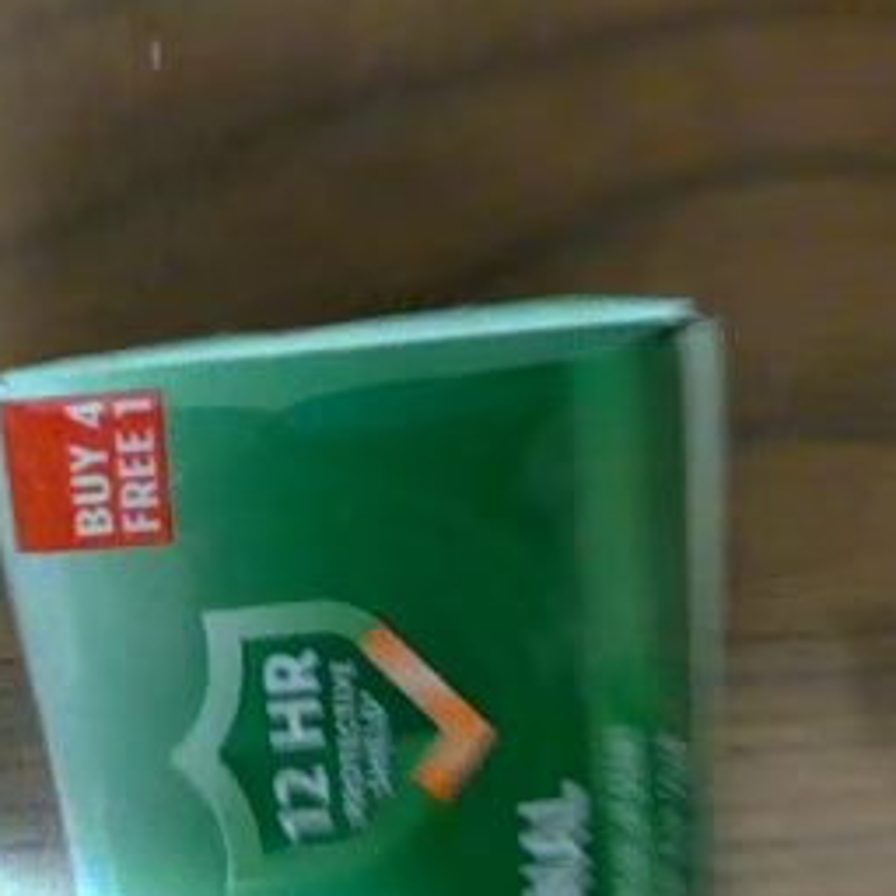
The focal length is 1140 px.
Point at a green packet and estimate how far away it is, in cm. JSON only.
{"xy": [362, 530], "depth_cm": 8.0}
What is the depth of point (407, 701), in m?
0.081
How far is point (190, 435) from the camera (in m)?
0.080
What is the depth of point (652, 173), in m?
0.104
